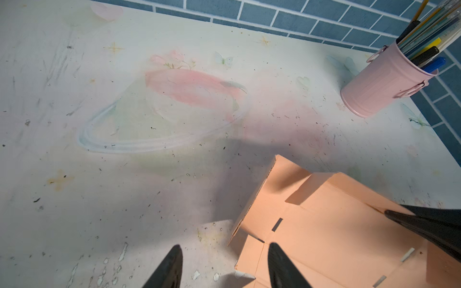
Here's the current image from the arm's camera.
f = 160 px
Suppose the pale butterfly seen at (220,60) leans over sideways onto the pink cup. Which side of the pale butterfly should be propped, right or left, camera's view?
right
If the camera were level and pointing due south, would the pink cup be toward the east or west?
west
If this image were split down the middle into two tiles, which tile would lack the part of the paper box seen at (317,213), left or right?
left
